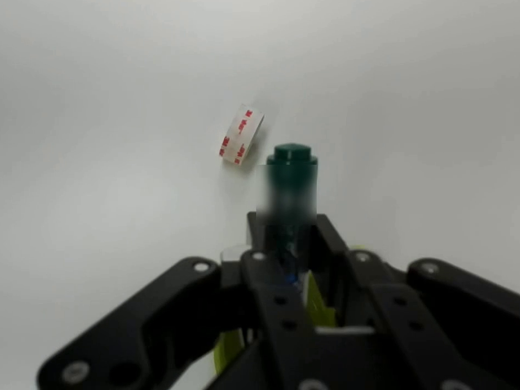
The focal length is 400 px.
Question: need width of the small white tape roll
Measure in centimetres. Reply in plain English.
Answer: About 1.9 centimetres, judging by the image.

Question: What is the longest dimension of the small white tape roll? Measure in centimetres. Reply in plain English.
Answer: Approximately 4.3 centimetres.

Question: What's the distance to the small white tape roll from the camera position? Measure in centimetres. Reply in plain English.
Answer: 29.2 centimetres, roughly.

